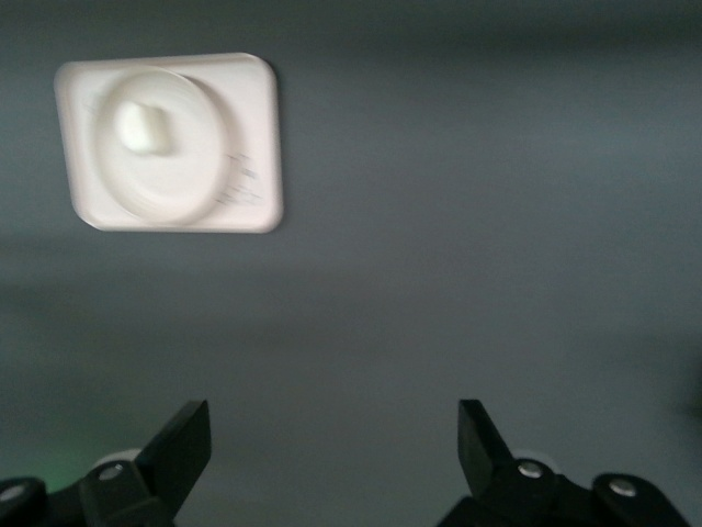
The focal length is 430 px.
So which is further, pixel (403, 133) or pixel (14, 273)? pixel (14, 273)
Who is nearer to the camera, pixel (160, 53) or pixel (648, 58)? pixel (648, 58)
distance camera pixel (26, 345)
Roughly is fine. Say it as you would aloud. sixty-nine centimetres
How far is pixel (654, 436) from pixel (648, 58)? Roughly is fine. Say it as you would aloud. forty-six centimetres
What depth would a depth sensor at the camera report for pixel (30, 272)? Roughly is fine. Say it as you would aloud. sixty-six centimetres
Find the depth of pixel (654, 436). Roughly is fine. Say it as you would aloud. fifty-four centimetres
